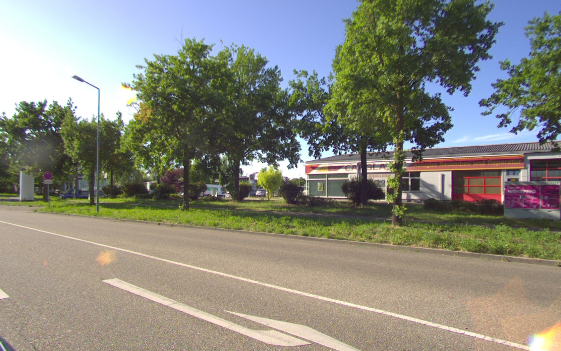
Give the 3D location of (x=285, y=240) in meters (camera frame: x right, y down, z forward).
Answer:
(0.18, 2.14, 11.38)

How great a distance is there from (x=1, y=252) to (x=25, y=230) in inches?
244

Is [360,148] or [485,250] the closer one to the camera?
[485,250]

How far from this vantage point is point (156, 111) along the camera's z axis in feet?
56.2

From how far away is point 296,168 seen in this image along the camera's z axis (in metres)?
30.3

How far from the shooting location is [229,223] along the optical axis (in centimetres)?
1445

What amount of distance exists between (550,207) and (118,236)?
17.6 metres

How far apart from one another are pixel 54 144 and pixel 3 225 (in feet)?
66.7

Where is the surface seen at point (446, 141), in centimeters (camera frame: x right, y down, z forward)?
(937, -185, 1937)

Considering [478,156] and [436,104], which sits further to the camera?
[478,156]

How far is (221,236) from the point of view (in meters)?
12.1

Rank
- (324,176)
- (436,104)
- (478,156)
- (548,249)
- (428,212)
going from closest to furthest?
(548,249) < (436,104) < (428,212) < (478,156) < (324,176)

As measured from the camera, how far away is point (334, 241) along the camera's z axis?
10.8m

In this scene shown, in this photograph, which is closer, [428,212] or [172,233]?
[172,233]

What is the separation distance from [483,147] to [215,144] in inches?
1119

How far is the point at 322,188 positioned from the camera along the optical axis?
36.5m

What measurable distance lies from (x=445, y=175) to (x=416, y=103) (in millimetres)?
20692

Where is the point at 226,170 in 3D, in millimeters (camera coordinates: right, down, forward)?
(-2979, -253, 18240)

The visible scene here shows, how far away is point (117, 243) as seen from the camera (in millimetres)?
9812

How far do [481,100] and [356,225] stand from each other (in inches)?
419

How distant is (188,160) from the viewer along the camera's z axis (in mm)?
17083

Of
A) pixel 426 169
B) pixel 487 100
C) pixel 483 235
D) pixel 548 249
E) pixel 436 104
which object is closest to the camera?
pixel 548 249

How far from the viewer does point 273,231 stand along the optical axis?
12.6 meters
